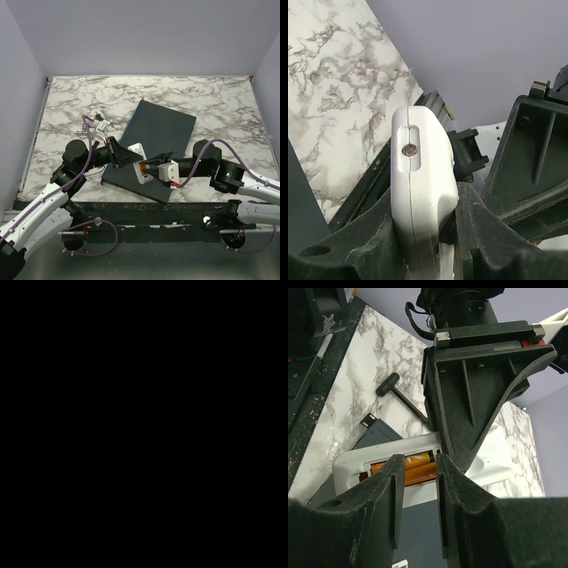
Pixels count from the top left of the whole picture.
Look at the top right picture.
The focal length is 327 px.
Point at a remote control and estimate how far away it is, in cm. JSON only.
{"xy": [421, 161], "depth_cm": 10.1}
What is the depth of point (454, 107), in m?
0.832
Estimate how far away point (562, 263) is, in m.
0.033
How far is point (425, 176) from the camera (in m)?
0.098
